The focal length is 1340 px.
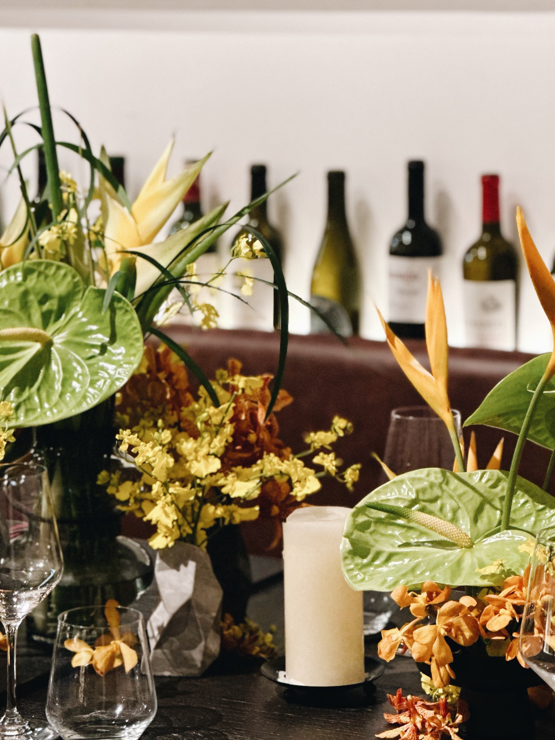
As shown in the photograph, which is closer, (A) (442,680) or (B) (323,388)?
(A) (442,680)

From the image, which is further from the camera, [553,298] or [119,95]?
[119,95]

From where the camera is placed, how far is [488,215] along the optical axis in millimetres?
2378

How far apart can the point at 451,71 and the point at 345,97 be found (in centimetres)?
22

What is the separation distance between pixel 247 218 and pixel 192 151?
30 centimetres

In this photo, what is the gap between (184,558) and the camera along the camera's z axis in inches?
47.5

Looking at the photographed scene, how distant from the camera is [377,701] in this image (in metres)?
1.15

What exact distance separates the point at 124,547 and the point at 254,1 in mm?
1646

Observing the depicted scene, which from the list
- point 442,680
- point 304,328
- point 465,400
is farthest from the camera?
point 304,328

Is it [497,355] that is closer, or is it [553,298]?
[553,298]

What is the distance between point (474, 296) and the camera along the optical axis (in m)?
2.39

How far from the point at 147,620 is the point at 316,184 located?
60.1 inches

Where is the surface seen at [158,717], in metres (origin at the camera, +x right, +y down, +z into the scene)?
(-0.10, 0.29, 1.13)

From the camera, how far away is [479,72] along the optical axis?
8.31ft

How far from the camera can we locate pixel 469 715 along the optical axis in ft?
3.47

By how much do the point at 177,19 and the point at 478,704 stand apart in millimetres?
1998

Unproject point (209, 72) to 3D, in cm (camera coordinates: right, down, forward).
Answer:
(-14, -62, 278)

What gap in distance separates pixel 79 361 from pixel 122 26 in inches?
70.9

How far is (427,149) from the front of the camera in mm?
2580

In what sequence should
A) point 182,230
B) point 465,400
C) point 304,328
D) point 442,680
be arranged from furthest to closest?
point 304,328 → point 465,400 → point 182,230 → point 442,680

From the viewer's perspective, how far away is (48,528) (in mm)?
1090

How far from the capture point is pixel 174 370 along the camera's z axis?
131cm

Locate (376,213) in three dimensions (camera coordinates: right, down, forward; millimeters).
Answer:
(196, -308, 2628)
